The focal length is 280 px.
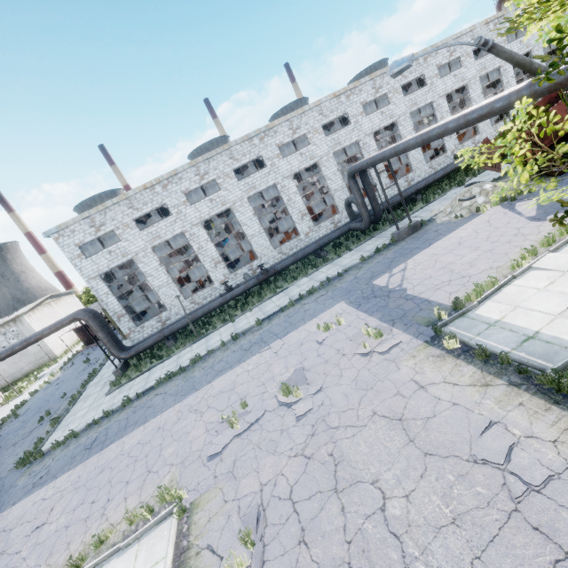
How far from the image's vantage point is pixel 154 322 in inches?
956

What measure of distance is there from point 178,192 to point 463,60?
1201 inches

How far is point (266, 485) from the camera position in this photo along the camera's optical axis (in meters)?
6.91

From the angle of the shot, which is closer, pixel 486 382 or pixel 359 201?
pixel 486 382

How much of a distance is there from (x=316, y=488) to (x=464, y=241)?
41.1 feet

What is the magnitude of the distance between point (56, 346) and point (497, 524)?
53.7 meters

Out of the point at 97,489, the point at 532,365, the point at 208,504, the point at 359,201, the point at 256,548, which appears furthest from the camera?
the point at 359,201

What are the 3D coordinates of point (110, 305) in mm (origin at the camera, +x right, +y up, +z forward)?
(-14137, -1772, 23141)

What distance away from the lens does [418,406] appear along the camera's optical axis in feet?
22.6

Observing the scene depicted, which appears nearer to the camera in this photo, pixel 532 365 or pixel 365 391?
pixel 532 365

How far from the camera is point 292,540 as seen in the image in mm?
5578

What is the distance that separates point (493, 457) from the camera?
17.0ft

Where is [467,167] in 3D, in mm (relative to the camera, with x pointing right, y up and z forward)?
(16224, 10331, 25141)

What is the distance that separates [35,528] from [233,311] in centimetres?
1363

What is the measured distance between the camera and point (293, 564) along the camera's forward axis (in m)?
5.22

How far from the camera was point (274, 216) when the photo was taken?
104 ft

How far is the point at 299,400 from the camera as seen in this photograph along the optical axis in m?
9.07

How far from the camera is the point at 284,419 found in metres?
8.65

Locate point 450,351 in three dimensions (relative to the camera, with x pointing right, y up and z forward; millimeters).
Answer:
(4662, -1877, 7957)

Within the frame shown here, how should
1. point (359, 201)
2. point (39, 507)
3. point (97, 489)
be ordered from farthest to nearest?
1. point (359, 201)
2. point (39, 507)
3. point (97, 489)

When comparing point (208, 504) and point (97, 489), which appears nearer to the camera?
point (208, 504)

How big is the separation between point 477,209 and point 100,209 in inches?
1002

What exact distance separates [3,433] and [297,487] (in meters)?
26.6
